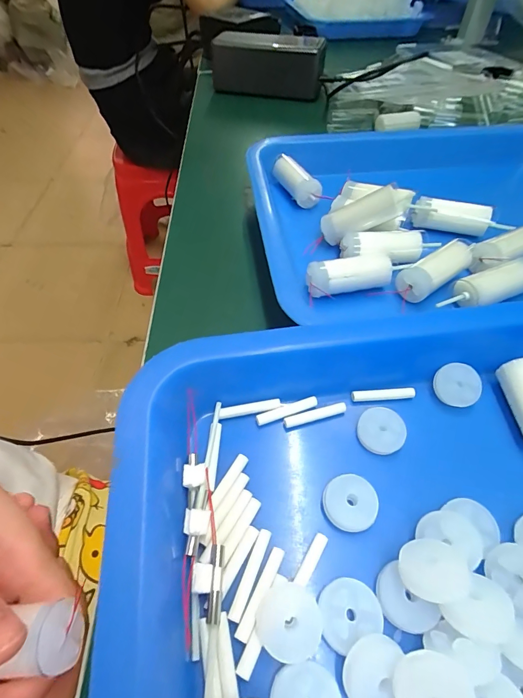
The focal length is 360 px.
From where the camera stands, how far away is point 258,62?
43.8 centimetres

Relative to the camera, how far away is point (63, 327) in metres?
1.201

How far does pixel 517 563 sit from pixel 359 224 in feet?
0.633

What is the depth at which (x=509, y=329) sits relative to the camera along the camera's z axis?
177 mm

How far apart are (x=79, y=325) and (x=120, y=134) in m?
0.597

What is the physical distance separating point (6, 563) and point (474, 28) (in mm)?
957

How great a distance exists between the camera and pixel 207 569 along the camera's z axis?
0.126m

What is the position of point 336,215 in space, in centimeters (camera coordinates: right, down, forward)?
(5.1, -9.0, 24.5)

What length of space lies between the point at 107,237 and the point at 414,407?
164.7 cm

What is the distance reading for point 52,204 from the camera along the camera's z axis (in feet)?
5.596

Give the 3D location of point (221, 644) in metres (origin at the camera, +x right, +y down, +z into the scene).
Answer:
(-0.013, 0.096, 0.118)

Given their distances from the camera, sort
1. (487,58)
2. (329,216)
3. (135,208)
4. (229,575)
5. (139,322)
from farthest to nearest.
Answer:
(139,322) > (135,208) > (487,58) > (329,216) > (229,575)

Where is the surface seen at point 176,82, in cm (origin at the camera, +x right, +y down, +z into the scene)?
(-21.6, -67.2, 91.6)

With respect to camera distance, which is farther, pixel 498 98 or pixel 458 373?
pixel 498 98

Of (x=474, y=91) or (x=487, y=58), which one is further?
(x=487, y=58)

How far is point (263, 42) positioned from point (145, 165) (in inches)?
26.17

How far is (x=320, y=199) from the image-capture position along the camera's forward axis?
0.933 feet

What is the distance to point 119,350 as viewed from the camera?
3.738 ft

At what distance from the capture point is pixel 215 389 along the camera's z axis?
168mm

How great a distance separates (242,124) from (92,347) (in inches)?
36.40

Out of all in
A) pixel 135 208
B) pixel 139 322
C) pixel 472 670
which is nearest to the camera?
pixel 472 670

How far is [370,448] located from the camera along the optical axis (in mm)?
164

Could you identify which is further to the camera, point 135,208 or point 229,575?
point 135,208
